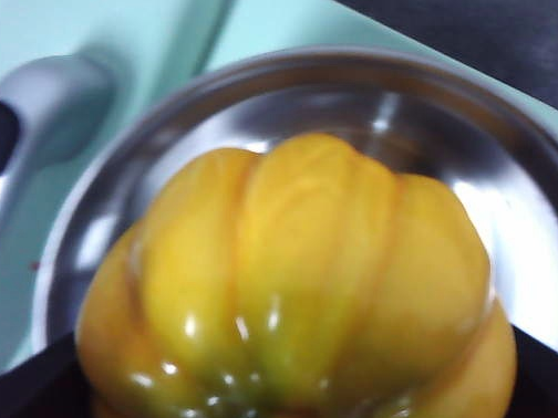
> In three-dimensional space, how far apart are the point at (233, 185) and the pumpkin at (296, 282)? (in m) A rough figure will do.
0.02 meters
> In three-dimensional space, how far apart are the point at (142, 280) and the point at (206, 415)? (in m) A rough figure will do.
0.02 meters
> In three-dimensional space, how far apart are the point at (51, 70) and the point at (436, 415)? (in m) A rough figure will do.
0.15 meters
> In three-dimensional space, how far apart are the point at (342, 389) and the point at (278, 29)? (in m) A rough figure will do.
0.19 meters
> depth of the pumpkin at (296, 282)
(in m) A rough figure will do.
0.07 meters
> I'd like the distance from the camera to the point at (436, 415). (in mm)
71 millimeters
